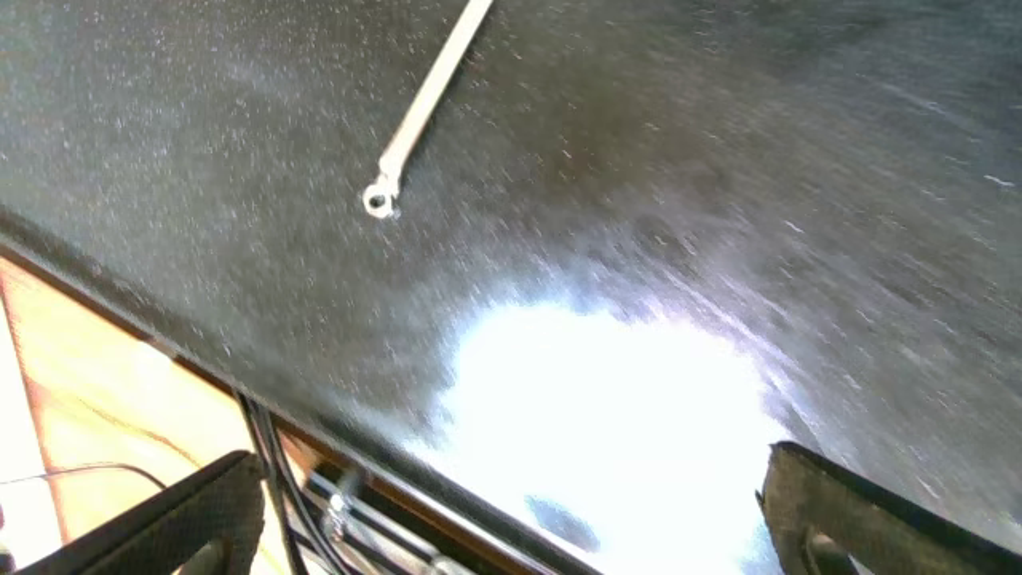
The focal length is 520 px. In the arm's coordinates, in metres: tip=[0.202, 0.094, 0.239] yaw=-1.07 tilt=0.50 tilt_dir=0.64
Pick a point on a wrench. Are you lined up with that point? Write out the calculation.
Wrench: pixel (427, 111)
Where the gripper would land: (532, 364)
Error right in the picture ≈ -0.066 m
Error up in the picture ≈ 0.146 m
Picture right, in the arm's axes = (cos(yaw), sin(yaw)) = (cos(-1.07), sin(-1.07)) = (0.480, -0.877)
Picture up, in the arm's axes = (-sin(yaw), cos(yaw)) = (0.877, 0.480)
Move = error right × picture right + error up × picture up = -0.066 × (0.480, -0.877) + 0.146 × (0.877, 0.480) = (0.096, 0.128) m
Goal = tip + move = (0.202, 0.094) + (0.096, 0.128) = (0.298, 0.222) m
Length of the move = √(0.096² + 0.128²) = 0.160 m
Lined up (within 0.02 m)? 0.160 ≥ 0.02, so no
